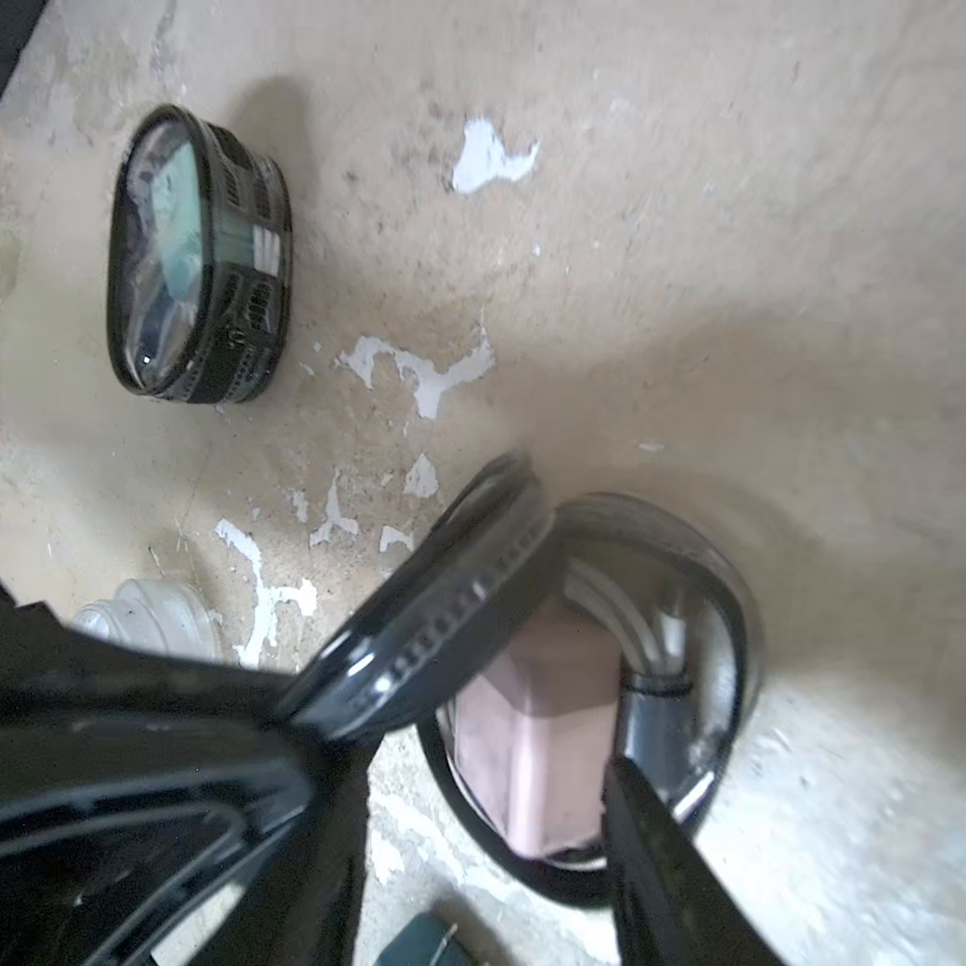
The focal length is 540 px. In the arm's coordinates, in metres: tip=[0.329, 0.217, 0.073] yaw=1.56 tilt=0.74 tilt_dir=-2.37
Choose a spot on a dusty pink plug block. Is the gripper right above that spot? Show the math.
Dusty pink plug block: at (534, 735)
Where the gripper would land: (547, 738)
Error right in the image ≈ -0.003 m
Error up in the image ≈ 0.000 m
Image right, in the arm's axes = (cos(yaw), sin(yaw)) = (cos(1.56), sin(1.56)) = (0.011, 1.000)
Image up, in the arm's axes = (-sin(yaw), cos(yaw)) = (-1.000, 0.011)
Move = error right * image right + error up * image up = -0.003 * (0.011, 1.000) + 0.000 * (-1.000, 0.011) = (0.000, -0.003) m
New position = tip + move = (0.329, 0.217) + (0.000, -0.003) = (0.329, 0.214) m
Length of the move = sqrt(0.000^2 + (-0.003)^2) = 0.003 m
Lined up (within 0.02 m)? 0.003 < 0.02, so yes
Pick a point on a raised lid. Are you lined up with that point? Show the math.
Raised lid: at (439, 620)
Where the gripper would land: (547, 738)
Error right in the image ≈ 0.005 m (measured in the arm's xy plane; from this camera angle, the point appears left of the landing spot)
Error up in the image ≈ 0.031 m
Image right, in the arm's axes = (cos(yaw), sin(yaw)) = (cos(1.56), sin(1.56)) = (0.011, 1.000)
Image up, in the arm's axes = (-sin(yaw), cos(yaw)) = (-1.000, 0.011)
Move = error right * image right + error up * image up = 0.005 * (0.011, 1.000) + 0.031 * (-1.000, 0.011) = (-0.031, 0.005) m
New position = tip + move = (0.329, 0.217) + (-0.031, 0.005) = (0.298, 0.222) m
Length of the move = sqrt((-0.031)^2 + 0.005^2) = 0.031 m
Lined up (within 0.02 m)? 0.031 >= 0.02, so no
